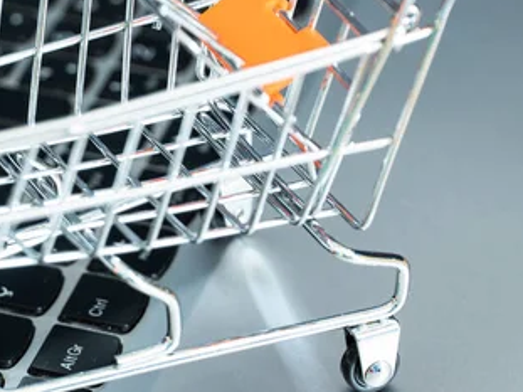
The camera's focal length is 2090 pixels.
Q1. Which is nearest the camera out of the orange plastic divider and the black key near (0, 106)?
(A) the black key (B) the orange plastic divider
A1. B

Q2. Between the orange plastic divider near (259, 29) and the black key near (0, 106), what's the distance?
(A) 12 cm (B) 5 cm
A2. A

